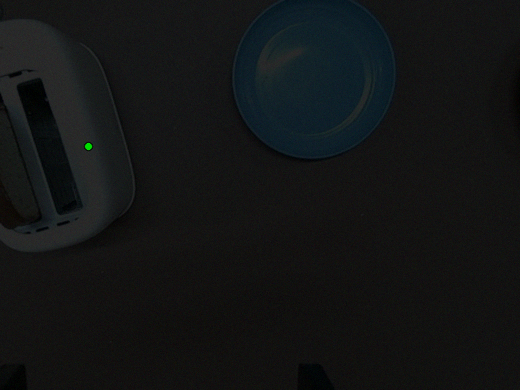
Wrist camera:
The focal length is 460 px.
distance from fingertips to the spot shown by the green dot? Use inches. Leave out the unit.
12.1
